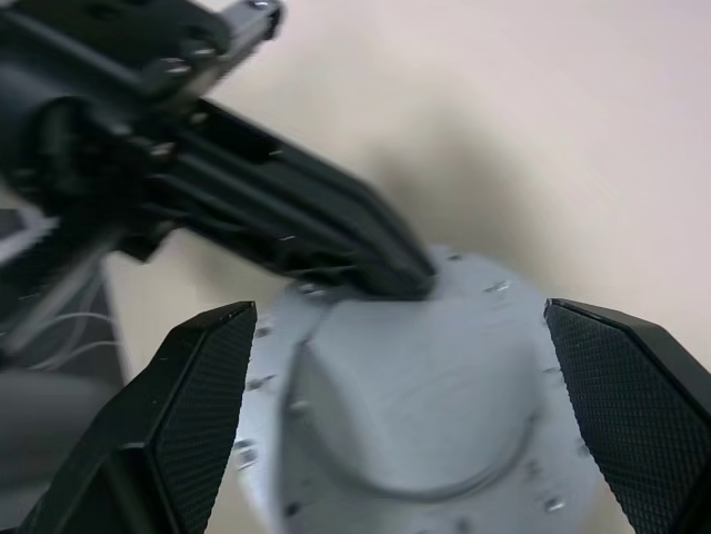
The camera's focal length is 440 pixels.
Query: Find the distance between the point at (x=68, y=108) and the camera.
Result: 8.5 cm
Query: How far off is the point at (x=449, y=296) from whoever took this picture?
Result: 12.6 cm
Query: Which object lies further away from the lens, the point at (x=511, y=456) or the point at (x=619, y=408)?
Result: The point at (x=511, y=456)
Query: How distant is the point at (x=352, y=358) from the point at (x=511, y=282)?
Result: 5.1 cm
